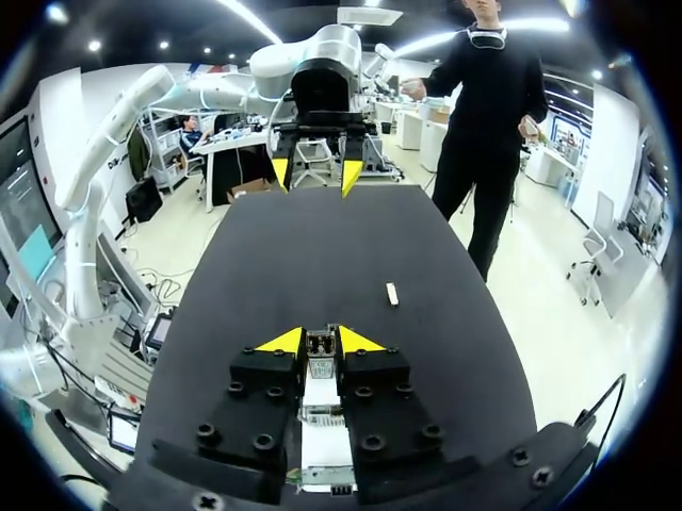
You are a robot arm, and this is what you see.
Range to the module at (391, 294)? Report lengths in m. 0.41
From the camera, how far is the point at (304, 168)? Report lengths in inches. 98
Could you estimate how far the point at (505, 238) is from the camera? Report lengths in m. 1.67
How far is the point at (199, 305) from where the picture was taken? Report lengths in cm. 41
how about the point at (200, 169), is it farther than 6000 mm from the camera no
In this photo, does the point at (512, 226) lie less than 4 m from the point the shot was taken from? yes
